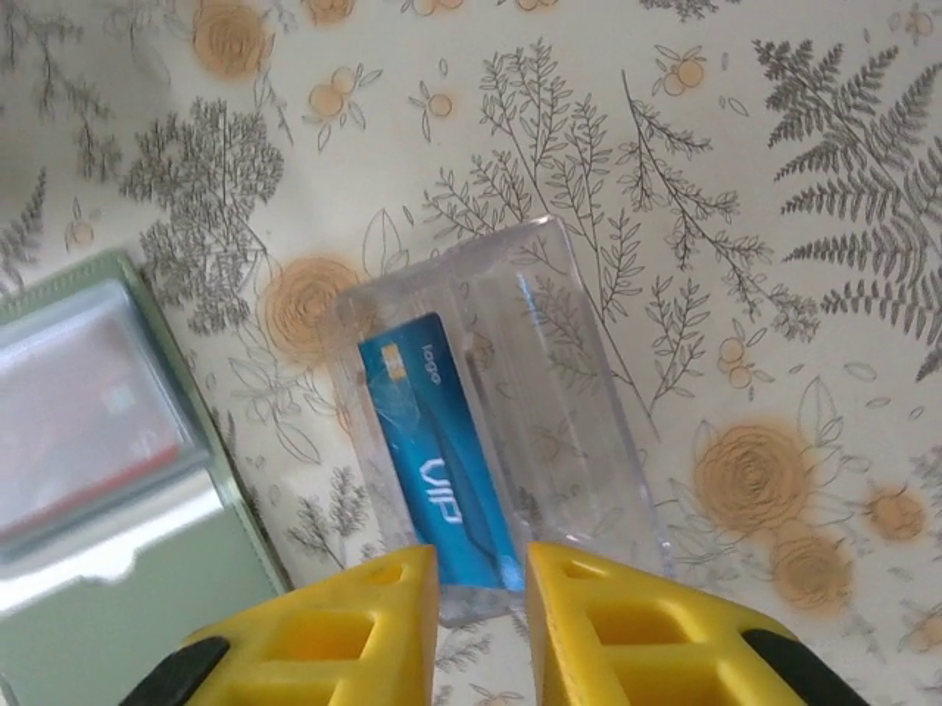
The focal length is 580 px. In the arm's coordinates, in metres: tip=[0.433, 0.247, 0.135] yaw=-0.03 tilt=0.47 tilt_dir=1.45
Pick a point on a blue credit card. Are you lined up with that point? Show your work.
Blue credit card: at (434, 441)
Where the gripper would land: (468, 480)
Offset right in the picture ≈ -0.009 m
Offset up in the picture ≈ 0.011 m
Picture right, in the arm's axes = (cos(yaw), sin(yaw)) = (cos(-0.03), sin(-0.03)) = (1.000, -0.030)
Picture up, in the arm's axes = (-sin(yaw), cos(yaw)) = (0.030, 1.000)
Move = offset right · picture right + offset up · picture up = -0.009 · (1.000, -0.030) + 0.011 · (0.030, 1.000) = (-0.009, 0.011) m
Target = tip + move = (0.433, 0.247) + (-0.009, 0.011) = (0.424, 0.258) m
Distance to move = √((-0.009)² + 0.011²) = 0.014 m
Lined up (within 0.02 m)? 0.014 < 0.02, so yes
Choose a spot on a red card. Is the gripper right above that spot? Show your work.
Red card: at (74, 427)
Where the gripper would land: (468, 480)
Offset right in the picture ≈ -0.135 m
Offset up in the picture ≈ 0.016 m
Picture right, in the arm's axes = (cos(yaw), sin(yaw)) = (cos(-0.03), sin(-0.03)) = (1.000, -0.030)
Picture up, in the arm's axes = (-sin(yaw), cos(yaw)) = (0.030, 1.000)
Move = offset right · picture right + offset up · picture up = -0.135 · (1.000, -0.030) + 0.016 · (0.030, 1.000) = (-0.135, 0.020) m
Target = tip + move = (0.433, 0.247) + (-0.135, 0.020) = (0.298, 0.267) m
Distance to move = √((-0.135)² + 0.020²) = 0.136 m
Lined up (within 0.02 m)? 0.136 ≥ 0.02, so no
